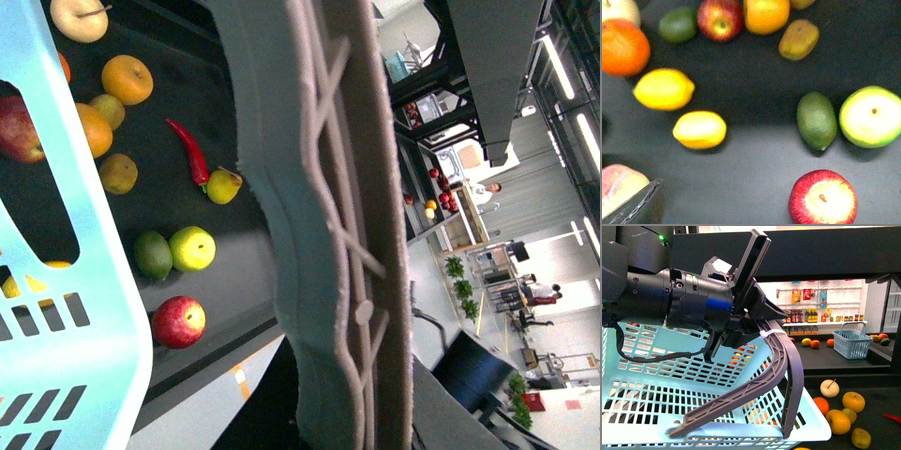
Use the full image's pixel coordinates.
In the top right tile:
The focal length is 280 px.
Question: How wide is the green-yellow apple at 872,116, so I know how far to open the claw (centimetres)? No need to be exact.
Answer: The green-yellow apple at 872,116: about 9 centimetres.

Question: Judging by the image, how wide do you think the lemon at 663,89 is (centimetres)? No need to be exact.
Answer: I'd say 8 centimetres.

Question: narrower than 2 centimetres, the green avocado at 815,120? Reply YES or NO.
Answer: NO

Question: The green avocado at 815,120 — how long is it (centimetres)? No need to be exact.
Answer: It measures roughly 9 centimetres.

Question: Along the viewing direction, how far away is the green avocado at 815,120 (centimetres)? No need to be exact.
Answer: The depth is 37 centimetres.

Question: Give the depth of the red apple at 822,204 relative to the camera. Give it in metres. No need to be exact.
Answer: 0.32 metres, roughly.

